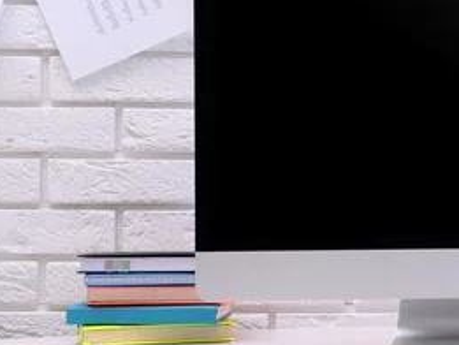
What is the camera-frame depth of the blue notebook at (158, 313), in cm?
316.4
